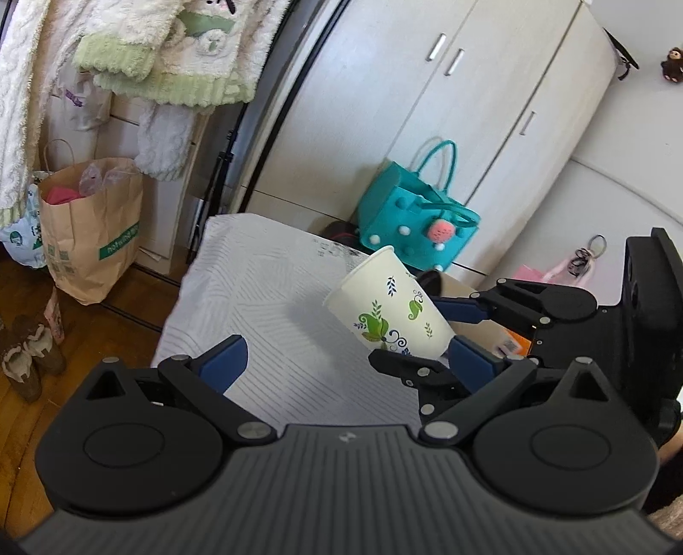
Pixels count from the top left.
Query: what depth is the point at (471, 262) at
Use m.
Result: About 1.211 metres.
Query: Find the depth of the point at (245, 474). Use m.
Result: About 0.046 metres.
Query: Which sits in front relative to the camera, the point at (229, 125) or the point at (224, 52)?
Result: The point at (224, 52).
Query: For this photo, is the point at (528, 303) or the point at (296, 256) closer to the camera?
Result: The point at (528, 303).
